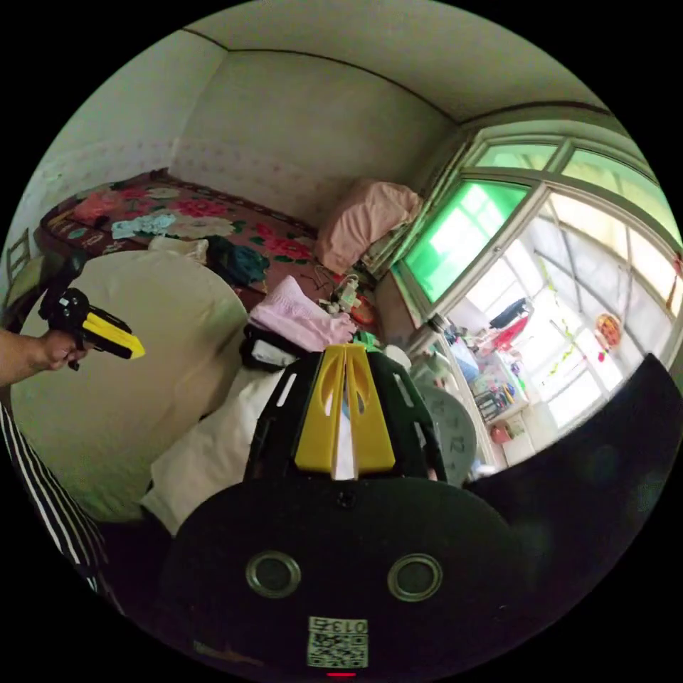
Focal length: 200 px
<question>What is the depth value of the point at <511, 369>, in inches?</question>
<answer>104.9 in from the camera.</answer>
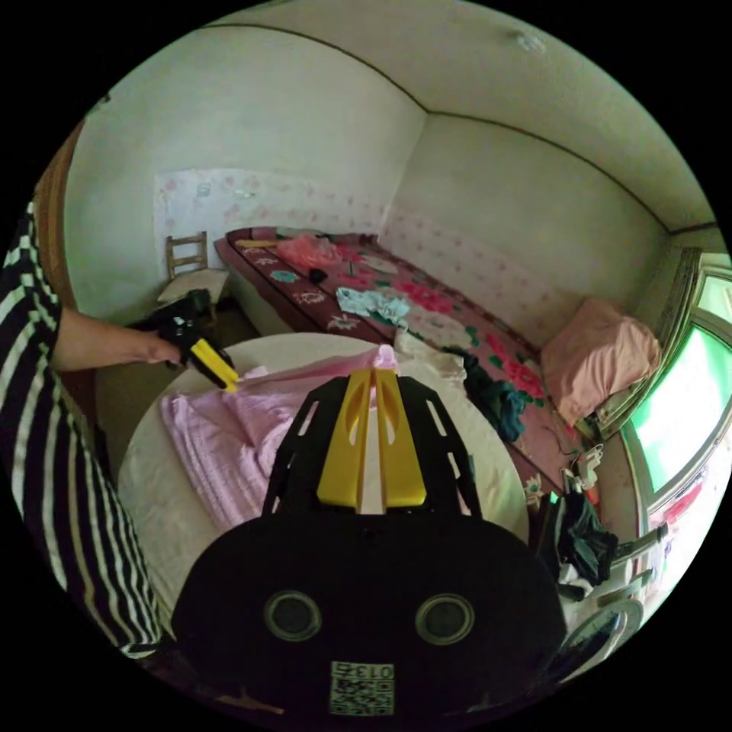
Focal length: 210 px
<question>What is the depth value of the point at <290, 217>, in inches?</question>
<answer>60.6 in from the camera.</answer>
